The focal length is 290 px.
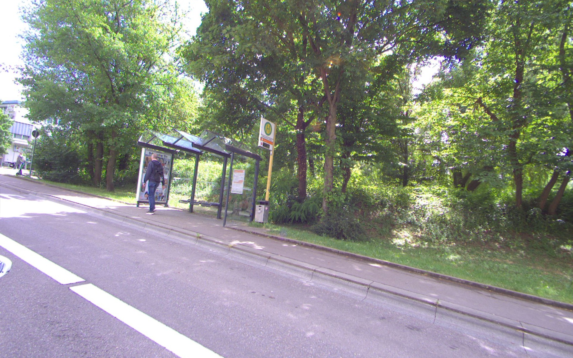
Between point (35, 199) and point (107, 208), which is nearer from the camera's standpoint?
point (107, 208)

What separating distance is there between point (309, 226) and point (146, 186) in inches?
246

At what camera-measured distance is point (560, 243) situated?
31.4 feet

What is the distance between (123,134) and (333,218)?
1324cm

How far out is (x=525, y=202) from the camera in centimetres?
1145

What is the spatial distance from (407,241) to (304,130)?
6.59 metres

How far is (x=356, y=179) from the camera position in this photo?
17.6 meters

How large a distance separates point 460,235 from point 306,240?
20.6 ft

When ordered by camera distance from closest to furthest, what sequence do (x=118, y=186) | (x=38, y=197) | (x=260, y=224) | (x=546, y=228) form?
(x=260, y=224)
(x=546, y=228)
(x=38, y=197)
(x=118, y=186)

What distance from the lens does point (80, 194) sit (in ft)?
44.3

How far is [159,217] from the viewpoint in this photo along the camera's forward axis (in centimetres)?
920

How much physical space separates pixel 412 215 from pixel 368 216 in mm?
1741

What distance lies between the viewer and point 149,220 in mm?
8343

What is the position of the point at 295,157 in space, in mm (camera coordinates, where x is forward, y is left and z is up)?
(16888, -427, 1622)

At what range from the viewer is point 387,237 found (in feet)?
35.7

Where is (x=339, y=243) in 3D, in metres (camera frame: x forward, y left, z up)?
(8.00, -1.39, -1.48)

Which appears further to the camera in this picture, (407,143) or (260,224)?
(407,143)

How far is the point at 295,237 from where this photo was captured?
818cm

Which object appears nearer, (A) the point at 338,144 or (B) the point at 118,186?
(A) the point at 338,144

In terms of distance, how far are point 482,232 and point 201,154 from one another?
35.8 feet

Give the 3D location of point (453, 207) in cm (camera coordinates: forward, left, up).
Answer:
(1268, -714, -86)

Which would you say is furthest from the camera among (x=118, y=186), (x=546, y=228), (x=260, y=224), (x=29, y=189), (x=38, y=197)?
(x=118, y=186)

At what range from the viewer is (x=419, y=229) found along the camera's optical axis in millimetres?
11333
